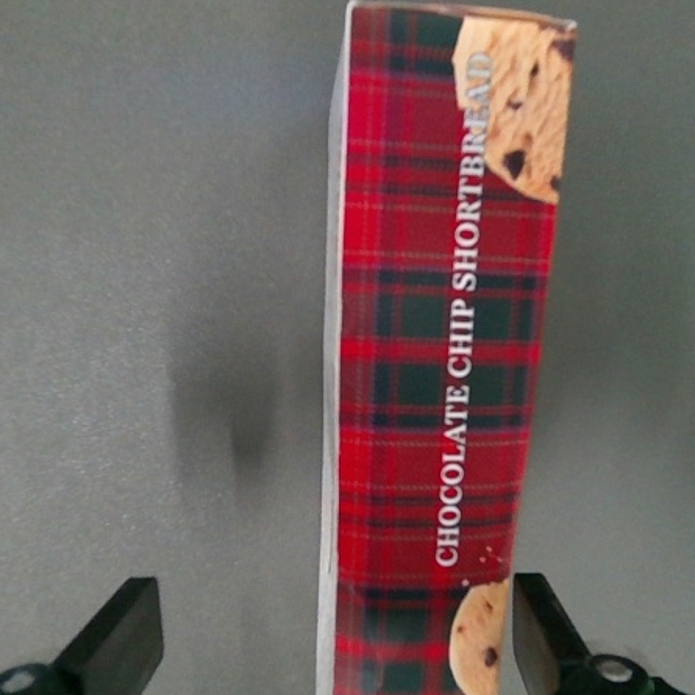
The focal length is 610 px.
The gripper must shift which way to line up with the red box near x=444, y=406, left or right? Right.
